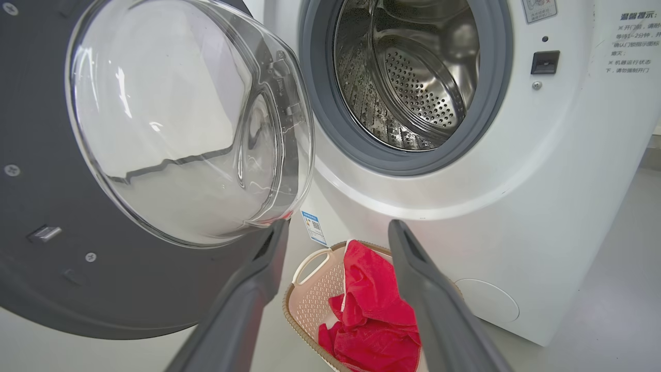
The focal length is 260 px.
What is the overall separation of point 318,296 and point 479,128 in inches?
17.27

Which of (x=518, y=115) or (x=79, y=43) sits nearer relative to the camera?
(x=79, y=43)

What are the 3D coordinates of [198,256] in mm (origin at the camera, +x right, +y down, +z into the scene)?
(-141, 54, 273)

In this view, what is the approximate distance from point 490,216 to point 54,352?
113.7cm

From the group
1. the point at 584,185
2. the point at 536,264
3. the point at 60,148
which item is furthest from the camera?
the point at 536,264

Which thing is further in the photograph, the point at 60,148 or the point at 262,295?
the point at 60,148

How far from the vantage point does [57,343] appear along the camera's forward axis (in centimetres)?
68.5

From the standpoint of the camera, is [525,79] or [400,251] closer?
[400,251]

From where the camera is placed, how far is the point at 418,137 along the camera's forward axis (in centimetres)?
73.9

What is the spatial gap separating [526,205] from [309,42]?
413 millimetres

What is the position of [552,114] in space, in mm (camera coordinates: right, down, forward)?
(236, -96, 259)

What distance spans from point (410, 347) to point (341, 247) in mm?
232

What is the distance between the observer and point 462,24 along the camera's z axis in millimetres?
551

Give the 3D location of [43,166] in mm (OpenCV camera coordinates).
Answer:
(-187, -26, 158)

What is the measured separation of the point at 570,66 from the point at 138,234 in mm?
428

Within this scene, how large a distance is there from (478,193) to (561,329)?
356mm

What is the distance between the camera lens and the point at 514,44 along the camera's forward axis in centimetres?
25.5

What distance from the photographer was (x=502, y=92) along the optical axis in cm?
28.4

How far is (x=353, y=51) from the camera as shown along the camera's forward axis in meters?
0.69

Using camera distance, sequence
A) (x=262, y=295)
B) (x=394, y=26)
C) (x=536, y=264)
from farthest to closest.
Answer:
(x=394, y=26) > (x=536, y=264) > (x=262, y=295)

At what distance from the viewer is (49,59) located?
154mm

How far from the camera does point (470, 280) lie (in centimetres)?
44.4

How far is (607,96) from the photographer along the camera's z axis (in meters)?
0.21
